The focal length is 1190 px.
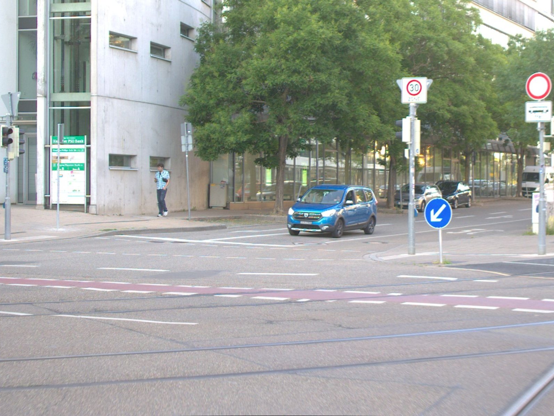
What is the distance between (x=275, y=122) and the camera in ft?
175

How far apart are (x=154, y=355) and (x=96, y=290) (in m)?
7.73

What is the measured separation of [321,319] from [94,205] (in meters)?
28.1

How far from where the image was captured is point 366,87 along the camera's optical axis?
151 ft

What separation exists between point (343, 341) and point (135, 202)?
31169mm

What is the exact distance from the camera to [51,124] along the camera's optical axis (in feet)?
138

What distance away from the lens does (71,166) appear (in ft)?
119

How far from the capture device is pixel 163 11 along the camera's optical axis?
44990 millimetres

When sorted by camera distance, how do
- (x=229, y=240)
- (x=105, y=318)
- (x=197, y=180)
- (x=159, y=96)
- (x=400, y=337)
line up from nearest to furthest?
(x=400, y=337) < (x=105, y=318) < (x=229, y=240) < (x=159, y=96) < (x=197, y=180)

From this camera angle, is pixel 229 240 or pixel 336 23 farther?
pixel 336 23

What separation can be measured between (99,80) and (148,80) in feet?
14.1

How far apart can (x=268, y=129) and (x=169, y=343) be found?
35128mm

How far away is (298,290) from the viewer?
19.1 meters

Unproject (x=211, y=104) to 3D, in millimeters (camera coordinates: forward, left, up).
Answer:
(44384, 2469, 3824)

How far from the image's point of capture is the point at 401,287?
19.5 m

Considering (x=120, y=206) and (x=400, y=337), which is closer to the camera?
(x=400, y=337)

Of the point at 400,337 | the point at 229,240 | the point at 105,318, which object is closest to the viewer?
the point at 400,337

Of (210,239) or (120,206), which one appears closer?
(210,239)

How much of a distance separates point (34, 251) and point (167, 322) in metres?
17.9

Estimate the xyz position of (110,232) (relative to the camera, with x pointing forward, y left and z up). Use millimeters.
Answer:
(37206, 5209, -746)

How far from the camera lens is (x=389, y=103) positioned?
47.3 meters

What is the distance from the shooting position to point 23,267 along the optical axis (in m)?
25.3

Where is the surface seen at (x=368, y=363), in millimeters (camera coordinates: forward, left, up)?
(10847, -839, -1405)
